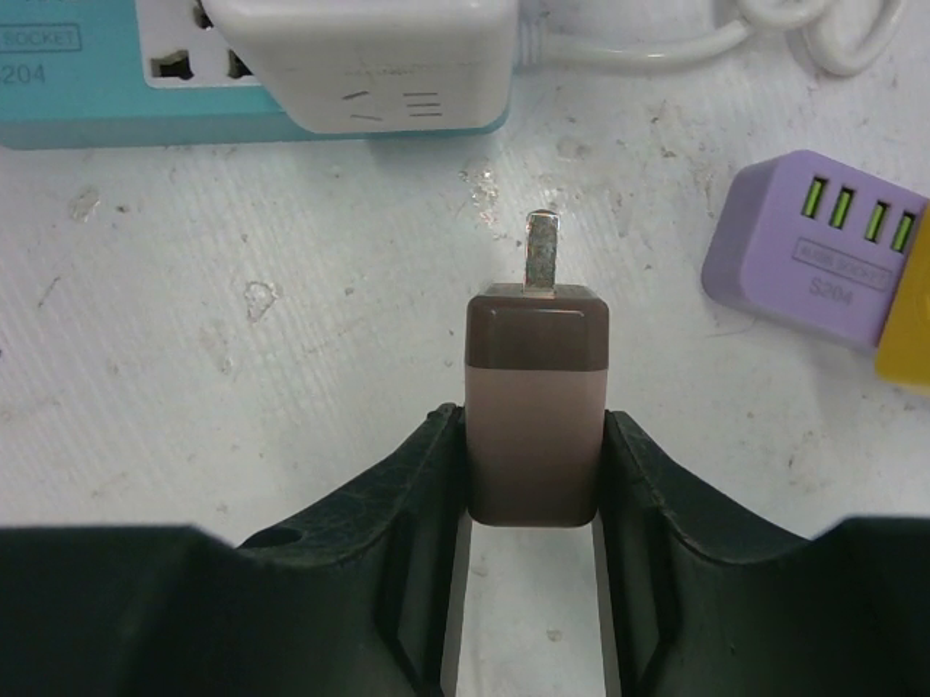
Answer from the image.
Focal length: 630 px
Width across the plug @ <538, 323>, please. Report lengths in centimetres.
Answer:
2.6 centimetres.
Width across the purple power strip @ <804, 267>, please. Report lengths in centimetres.
Answer:
5.7 centimetres.
Between the plug @ <538, 323> and the purple power strip @ <804, 267>, which is at greater depth?
Answer:
The purple power strip.
From the plug @ <538, 323>, how far is the purple power strip @ <804, 267> (centimetres)?
Answer:
11.1 centimetres.
Longest side of the plug @ <538, 323> — how long (centimetres)?
Answer:
6.1 centimetres.
